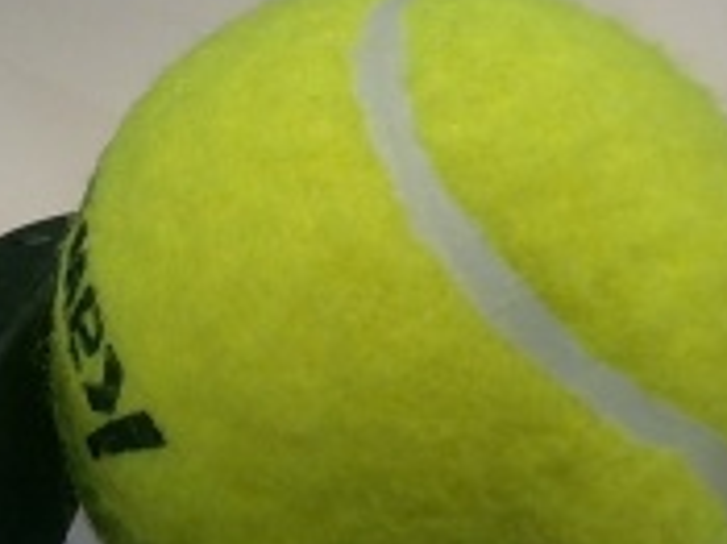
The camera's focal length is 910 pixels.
Which sits closer to the camera, the bin near column 89, row 6 or the spot at pixel column 529, row 130, in this frame?
Answer: the spot at pixel column 529, row 130
Would you say the spot at pixel column 612, row 2 sits under 20 centimetres away from the camera? (Y/N)
Answer: N
The spot at pixel column 579, row 313 — depth (cm)? No need to be exact.
Answer: 6 centimetres
Quick one: depth of the spot at pixel column 562, row 143 (cm)? No need to be exact.
Answer: 6 centimetres
